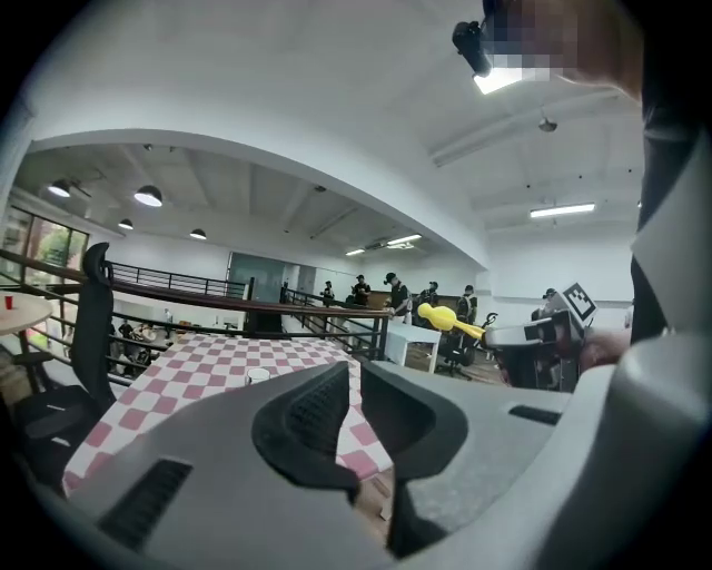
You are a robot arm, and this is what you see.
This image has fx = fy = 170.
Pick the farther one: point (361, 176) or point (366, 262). I think point (366, 262).
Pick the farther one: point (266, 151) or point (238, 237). I think point (238, 237).
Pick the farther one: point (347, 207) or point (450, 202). I think point (347, 207).
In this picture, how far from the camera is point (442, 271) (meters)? Depth: 3.93 metres.
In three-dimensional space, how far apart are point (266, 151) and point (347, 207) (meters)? My estimate is 2.99 metres.
